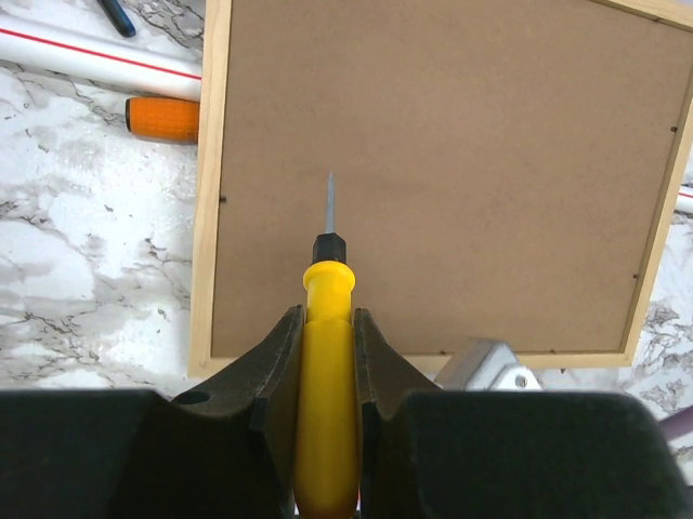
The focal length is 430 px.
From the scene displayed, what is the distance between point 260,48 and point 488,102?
0.595 feet

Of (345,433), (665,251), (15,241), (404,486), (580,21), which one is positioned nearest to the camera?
(404,486)

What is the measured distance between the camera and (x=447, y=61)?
1.057 feet

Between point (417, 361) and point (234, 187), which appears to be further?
point (417, 361)

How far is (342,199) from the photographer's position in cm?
31.7

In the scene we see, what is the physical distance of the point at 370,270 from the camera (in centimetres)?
33.5

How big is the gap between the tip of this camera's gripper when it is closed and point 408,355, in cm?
22.8

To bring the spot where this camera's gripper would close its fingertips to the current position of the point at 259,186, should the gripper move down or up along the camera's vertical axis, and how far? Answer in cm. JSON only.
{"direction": "up", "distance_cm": 7.4}

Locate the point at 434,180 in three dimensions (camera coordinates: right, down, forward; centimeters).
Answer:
(6.7, -6.7, 33.7)

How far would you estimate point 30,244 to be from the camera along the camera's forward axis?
28.4cm

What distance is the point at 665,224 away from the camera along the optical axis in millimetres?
412

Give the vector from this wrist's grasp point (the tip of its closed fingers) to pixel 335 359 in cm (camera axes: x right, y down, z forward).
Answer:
(0.2, 0.8, -2.7)

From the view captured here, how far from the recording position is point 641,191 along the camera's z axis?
1.322 feet

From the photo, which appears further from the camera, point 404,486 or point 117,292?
point 117,292

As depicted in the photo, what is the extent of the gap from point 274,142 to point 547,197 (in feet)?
0.789

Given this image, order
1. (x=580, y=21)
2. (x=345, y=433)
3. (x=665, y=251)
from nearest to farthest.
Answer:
1. (x=345, y=433)
2. (x=580, y=21)
3. (x=665, y=251)

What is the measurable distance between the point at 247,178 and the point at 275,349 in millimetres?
212

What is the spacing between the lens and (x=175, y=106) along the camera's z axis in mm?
290

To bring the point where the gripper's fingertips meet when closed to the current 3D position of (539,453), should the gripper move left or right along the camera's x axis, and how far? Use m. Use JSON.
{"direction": "right", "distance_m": 0.021}

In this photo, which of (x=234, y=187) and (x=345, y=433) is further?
(x=234, y=187)

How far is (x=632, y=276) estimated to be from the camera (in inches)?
16.55

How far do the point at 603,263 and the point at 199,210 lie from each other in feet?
1.208

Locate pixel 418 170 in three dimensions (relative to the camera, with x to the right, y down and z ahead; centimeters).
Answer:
(5.3, -7.4, 33.1)

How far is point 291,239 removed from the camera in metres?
0.310

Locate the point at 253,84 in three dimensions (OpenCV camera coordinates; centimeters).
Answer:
(-6.4, -12.1, 28.2)

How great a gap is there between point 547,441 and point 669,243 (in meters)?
0.556

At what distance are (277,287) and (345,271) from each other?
16.9cm
